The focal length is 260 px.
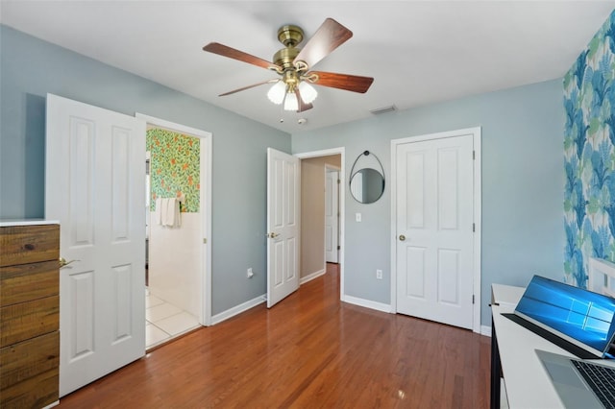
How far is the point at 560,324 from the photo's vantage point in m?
1.17

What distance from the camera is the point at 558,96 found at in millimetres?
2201

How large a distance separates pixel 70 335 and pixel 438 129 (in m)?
3.64

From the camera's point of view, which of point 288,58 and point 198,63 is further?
point 198,63

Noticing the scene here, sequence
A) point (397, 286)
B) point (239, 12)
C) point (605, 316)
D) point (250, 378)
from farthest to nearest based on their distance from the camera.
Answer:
point (397, 286)
point (250, 378)
point (239, 12)
point (605, 316)

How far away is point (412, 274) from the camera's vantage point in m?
2.93

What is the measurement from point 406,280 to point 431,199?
0.98 meters

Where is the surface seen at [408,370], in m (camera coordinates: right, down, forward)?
(0.80, 1.30, 2.01)

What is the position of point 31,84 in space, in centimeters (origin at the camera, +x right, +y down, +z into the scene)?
(-181, -78, 167)

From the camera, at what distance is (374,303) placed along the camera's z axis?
3.18 meters

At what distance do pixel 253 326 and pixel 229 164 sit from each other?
1.82m

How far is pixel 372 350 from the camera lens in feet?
7.43

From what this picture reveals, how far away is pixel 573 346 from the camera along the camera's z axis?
1066mm

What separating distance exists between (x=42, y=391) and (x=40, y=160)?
1421mm

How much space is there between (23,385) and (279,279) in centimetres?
229

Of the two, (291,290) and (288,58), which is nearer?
(288,58)

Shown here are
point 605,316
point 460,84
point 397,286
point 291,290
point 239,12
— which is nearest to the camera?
point 605,316

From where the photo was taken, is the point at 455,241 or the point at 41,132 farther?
the point at 455,241

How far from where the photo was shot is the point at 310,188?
4359 millimetres

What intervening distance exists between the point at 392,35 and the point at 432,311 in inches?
106

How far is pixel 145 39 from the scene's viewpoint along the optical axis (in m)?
1.72

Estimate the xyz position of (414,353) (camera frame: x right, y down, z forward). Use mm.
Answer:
(934, 1302, 2225)

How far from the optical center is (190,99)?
8.52ft
